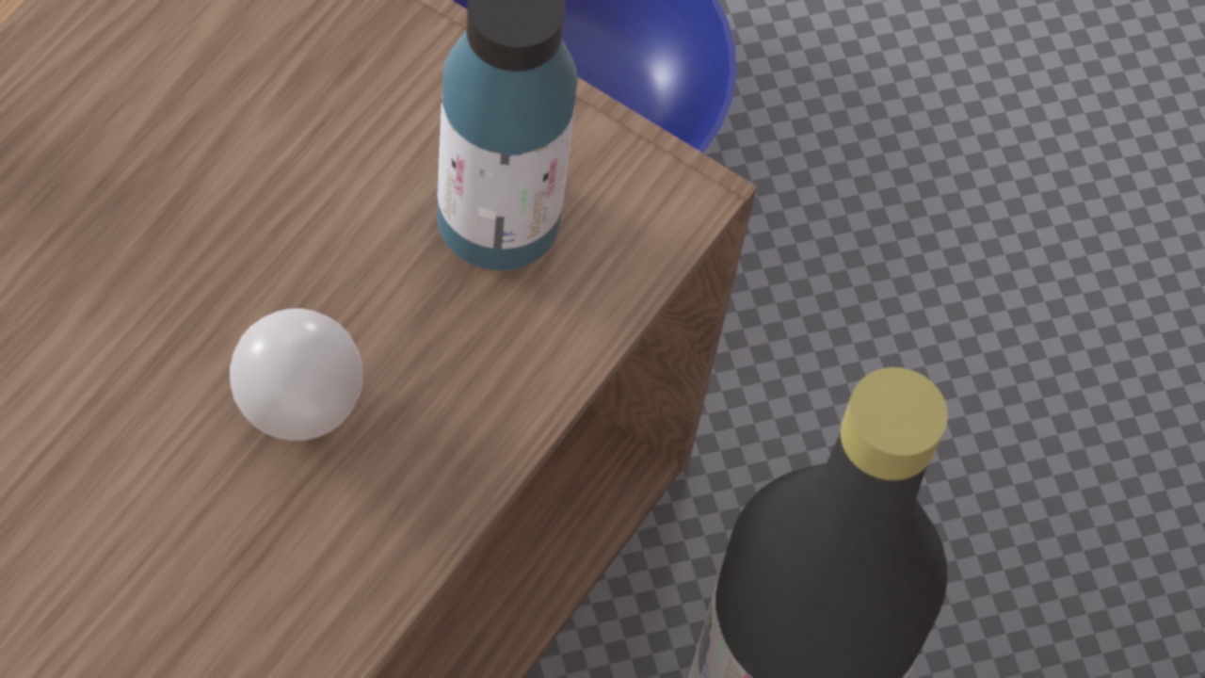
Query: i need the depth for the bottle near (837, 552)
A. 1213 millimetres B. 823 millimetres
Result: B
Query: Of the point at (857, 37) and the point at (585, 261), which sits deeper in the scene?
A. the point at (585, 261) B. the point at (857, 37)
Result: B
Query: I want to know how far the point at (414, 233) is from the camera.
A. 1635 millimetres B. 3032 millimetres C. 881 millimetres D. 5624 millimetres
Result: C
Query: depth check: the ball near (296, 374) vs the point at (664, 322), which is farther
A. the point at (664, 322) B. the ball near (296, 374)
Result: A
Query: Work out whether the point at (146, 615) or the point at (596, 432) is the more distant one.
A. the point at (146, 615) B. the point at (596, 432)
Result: B
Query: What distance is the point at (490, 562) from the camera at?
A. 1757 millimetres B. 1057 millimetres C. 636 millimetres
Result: B
